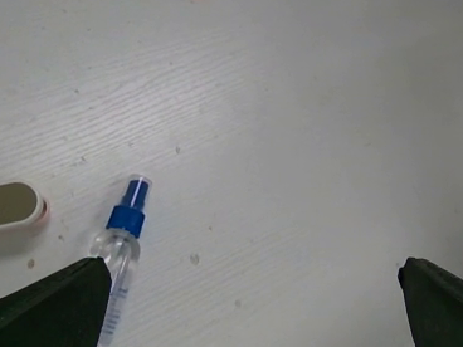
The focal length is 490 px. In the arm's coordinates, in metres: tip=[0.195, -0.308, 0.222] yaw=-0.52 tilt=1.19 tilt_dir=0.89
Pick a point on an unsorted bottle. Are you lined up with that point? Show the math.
Unsorted bottle: at (115, 244)
Where the gripper would land if lowered straight down: (149, 314)
Offset right in the image ≈ -0.028 m
Offset up in the image ≈ 0.041 m
Image right, in the arm's axes = (cos(yaw), sin(yaw)) = (cos(-0.52), sin(-0.52)) = (0.868, -0.497)
Image up, in the arm's axes = (-sin(yaw), cos(yaw)) = (0.497, 0.868)
Move = offset right * image right + offset up * image up = -0.028 * (0.868, -0.497) + 0.041 * (0.497, 0.868) = (-0.004, 0.050) m
Target = tip + move = (0.195, -0.308) + (-0.004, 0.050) = (0.191, -0.258) m
Distance to move = sqrt((-0.004)^2 + 0.050^2) = 0.050 m
Lined up (within 0.02 m)? 0.050 >= 0.02, so no
